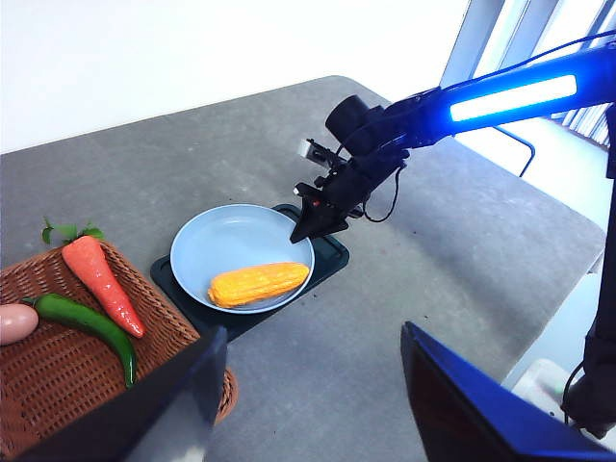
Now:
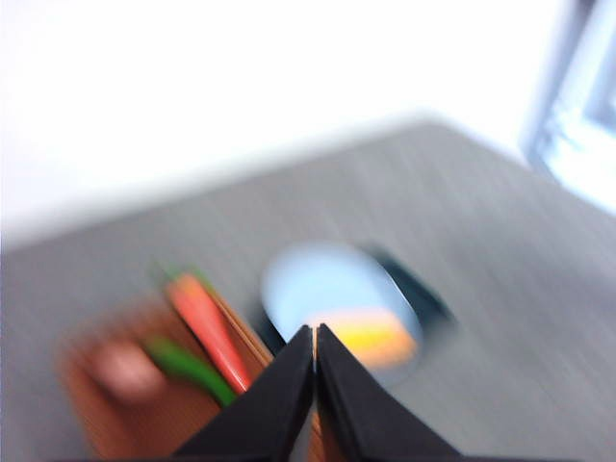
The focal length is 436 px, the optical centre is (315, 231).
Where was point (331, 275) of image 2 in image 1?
[236, 223]
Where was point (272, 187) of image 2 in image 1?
[173, 132]
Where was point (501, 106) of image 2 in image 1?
[405, 60]
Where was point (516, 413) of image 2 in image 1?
hidden
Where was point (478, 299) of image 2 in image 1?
[376, 242]
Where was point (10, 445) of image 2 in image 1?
out of view
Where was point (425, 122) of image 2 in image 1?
[333, 72]
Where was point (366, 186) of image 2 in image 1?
[272, 134]
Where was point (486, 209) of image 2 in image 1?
hidden
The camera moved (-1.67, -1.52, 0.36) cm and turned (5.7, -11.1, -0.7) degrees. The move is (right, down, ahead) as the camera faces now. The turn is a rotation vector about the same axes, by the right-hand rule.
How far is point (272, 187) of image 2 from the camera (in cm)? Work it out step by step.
In image 1: (173, 132)
Lens distortion: small
Corrected for the turn = (173, 132) rotated by (-5.7, 11.1, 0.7) degrees = (264, 179)
Disparity in x = 264 - 272 = -8 px, too small to triangulate
Estimated depth ≈ 90.6 cm
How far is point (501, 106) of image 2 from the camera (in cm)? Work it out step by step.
In image 1: (405, 60)
Lens distortion: small
Corrected for the turn = (405, 60) rotated by (-5.7, 11.1, 0.7) degrees = (495, 101)
Disparity in x = 495 - 501 = -6 px, too small to triangulate
Estimated depth ≈ 141.6 cm
